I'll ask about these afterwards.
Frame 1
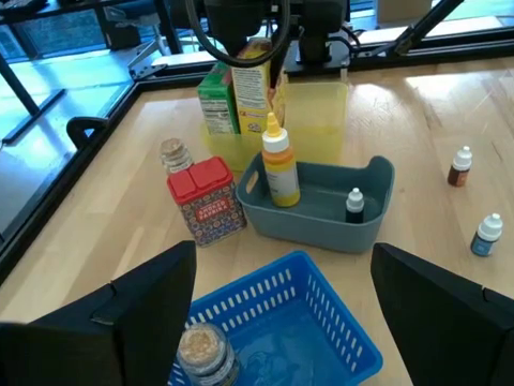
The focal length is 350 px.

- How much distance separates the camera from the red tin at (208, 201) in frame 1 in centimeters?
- 36.1 centimetres
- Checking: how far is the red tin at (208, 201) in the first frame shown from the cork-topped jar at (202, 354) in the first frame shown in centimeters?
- 15.5 centimetres
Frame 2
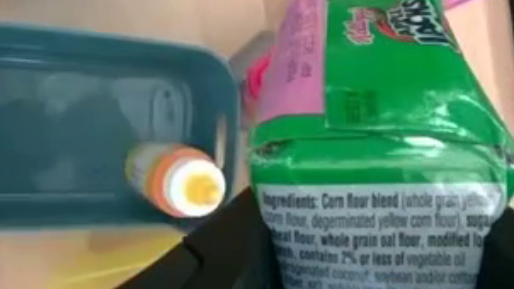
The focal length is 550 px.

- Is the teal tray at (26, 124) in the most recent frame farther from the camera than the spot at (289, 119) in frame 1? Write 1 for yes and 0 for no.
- 0
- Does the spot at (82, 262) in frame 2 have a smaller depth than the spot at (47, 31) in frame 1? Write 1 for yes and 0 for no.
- 1
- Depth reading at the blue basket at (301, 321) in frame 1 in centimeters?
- 31.4 centimetres
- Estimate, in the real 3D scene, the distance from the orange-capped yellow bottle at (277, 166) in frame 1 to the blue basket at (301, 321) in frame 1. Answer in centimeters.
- 15.9 centimetres
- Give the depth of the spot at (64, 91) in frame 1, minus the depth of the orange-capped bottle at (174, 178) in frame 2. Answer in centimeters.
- 268.9 centimetres
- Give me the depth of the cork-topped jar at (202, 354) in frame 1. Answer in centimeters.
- 25.3 centimetres
